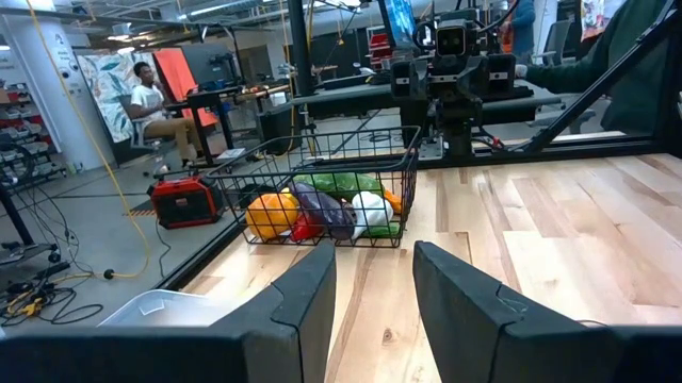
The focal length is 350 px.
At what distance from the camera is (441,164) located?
28.67 inches

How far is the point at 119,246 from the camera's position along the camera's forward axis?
276.3 centimetres

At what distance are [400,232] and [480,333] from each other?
1.412ft

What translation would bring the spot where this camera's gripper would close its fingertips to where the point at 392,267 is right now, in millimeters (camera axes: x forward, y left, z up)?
(312, -49, -70)

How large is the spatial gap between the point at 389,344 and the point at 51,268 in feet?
10.297

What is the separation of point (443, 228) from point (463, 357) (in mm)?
434

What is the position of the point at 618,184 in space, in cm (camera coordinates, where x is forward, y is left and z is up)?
(53.3, -42.8, 1.6)

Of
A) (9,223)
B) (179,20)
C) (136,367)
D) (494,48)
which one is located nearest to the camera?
(136,367)

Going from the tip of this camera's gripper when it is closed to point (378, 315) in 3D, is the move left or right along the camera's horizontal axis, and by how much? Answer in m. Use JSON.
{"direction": "right", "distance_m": 0.025}

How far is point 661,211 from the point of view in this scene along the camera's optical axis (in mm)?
443

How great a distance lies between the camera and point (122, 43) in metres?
5.134

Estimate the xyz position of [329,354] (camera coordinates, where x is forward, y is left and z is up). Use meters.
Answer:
(0.310, 0.013, -0.145)

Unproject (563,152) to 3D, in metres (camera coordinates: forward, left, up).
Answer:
(0.667, -0.427, 0.082)

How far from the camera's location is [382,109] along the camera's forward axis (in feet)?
3.550

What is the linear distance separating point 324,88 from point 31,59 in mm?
5512

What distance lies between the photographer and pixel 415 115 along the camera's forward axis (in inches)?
41.72

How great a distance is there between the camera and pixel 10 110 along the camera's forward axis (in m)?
4.526

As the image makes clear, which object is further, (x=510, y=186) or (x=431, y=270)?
(x=510, y=186)

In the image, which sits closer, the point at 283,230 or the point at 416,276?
the point at 416,276

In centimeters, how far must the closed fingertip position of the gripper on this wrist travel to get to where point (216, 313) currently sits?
24.6

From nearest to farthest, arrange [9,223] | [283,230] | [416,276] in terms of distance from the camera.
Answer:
[416,276]
[283,230]
[9,223]

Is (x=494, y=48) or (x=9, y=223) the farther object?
(x=9, y=223)

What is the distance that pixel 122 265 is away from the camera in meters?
2.457

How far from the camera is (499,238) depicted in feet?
1.456

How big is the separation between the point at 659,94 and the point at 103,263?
309.4 cm

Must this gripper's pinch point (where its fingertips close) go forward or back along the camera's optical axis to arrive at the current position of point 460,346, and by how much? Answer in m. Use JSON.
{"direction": "back", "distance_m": 0.037}

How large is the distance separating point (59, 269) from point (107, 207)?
139.4cm
